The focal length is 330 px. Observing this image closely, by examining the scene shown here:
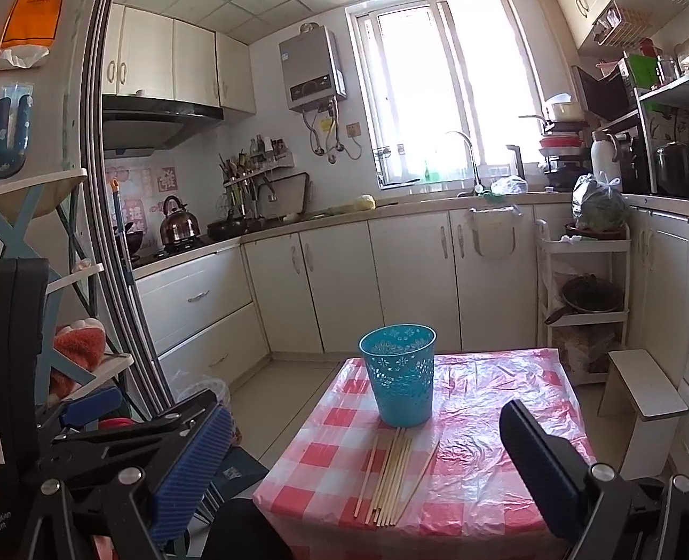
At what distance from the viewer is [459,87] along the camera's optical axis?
1.71 m

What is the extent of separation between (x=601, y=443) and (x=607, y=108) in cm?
153.3

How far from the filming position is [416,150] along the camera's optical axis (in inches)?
75.21

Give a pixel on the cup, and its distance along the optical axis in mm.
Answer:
(400, 376), 513 mm

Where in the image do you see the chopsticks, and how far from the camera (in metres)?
(393, 478), 0.425 metres

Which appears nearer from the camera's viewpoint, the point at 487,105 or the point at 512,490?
the point at 512,490

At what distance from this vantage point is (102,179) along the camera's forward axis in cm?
60.9

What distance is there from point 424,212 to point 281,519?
128.3 centimetres

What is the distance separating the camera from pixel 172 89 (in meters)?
1.44

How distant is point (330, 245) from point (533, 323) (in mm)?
1040

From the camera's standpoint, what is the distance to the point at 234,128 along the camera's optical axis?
7.240ft

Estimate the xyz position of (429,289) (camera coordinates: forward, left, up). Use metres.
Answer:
(1.476, -0.389, -0.039)

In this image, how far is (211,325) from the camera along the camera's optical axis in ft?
5.07

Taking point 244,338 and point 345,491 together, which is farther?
point 244,338

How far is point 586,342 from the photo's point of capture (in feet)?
3.35

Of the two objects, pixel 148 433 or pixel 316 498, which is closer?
pixel 148 433

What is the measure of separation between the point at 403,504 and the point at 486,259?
118.0 cm

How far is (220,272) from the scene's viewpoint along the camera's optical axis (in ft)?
5.36

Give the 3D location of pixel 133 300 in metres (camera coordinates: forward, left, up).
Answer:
(0.810, 0.616, -0.042)
